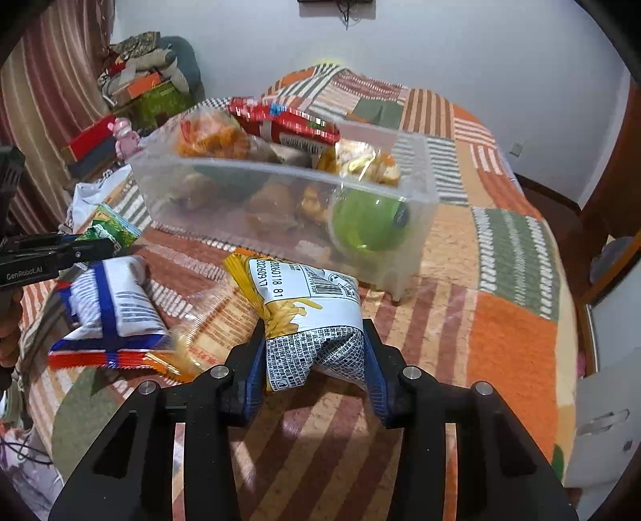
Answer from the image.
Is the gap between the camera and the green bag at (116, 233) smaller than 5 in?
No

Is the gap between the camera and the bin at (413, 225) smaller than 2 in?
No

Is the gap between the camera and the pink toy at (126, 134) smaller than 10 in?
No

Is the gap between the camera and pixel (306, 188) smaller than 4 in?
No

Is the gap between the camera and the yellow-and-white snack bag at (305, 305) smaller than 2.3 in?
No

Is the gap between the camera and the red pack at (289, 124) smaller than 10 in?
Yes

